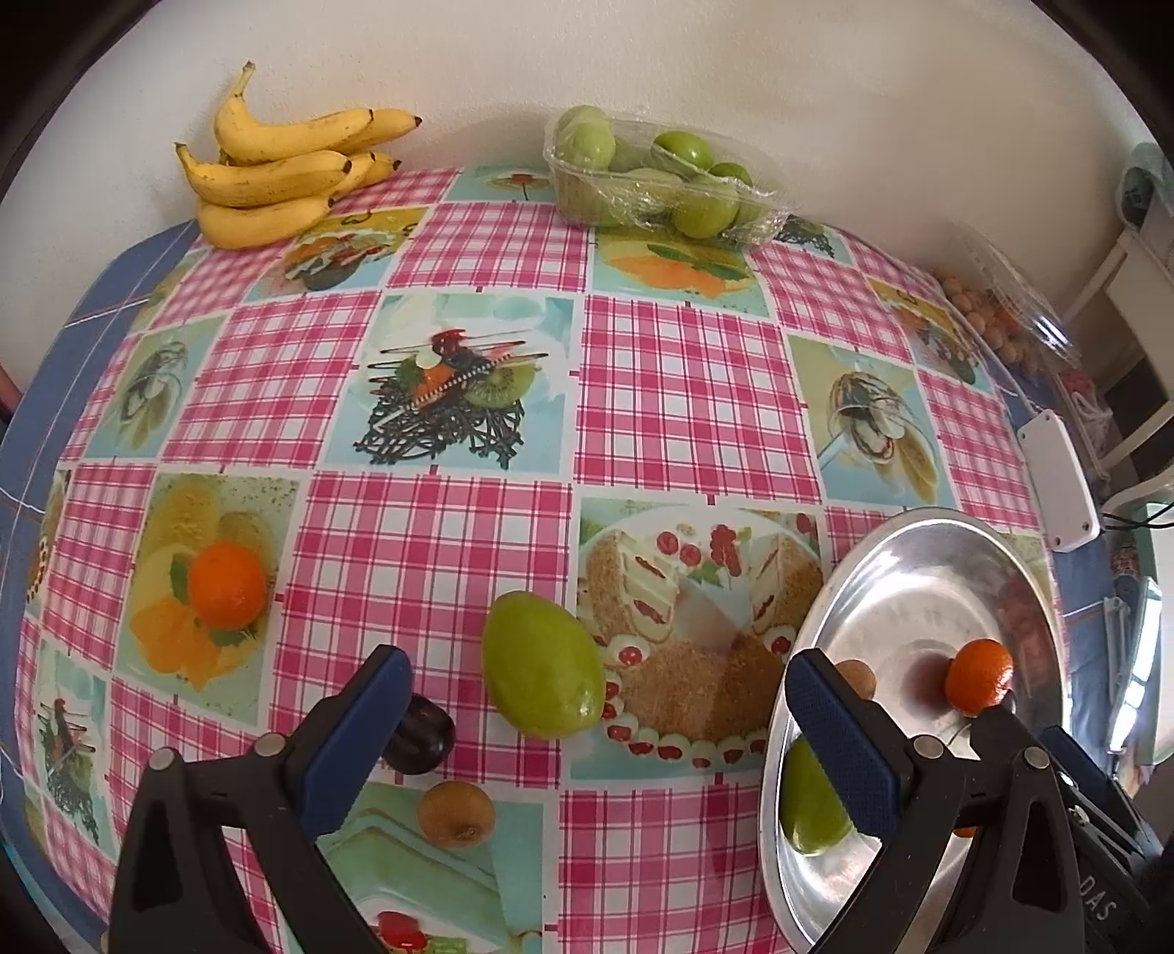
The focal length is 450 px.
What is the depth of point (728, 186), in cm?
23.6
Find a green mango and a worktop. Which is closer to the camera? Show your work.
Green mango: pixel (541, 665), depth ≈ 12.9 cm
Worktop: pixel (441, 514), depth ≈ 17.8 cm
Depths: 12.9 < 17.8
Answer: green mango
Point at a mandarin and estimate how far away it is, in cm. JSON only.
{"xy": [226, 583], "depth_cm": 12.8}
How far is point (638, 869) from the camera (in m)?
0.131
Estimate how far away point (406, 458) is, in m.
0.186
